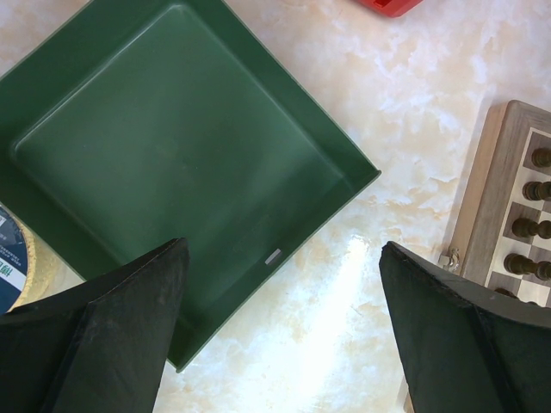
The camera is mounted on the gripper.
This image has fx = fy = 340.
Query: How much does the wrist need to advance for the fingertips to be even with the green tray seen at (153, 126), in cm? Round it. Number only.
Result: 13
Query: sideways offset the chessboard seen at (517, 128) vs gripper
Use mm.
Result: right: 197
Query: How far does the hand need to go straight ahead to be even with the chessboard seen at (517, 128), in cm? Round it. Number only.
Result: 15
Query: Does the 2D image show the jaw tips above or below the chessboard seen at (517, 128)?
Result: below
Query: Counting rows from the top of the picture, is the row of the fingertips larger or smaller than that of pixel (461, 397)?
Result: smaller
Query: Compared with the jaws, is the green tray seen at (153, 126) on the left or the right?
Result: left
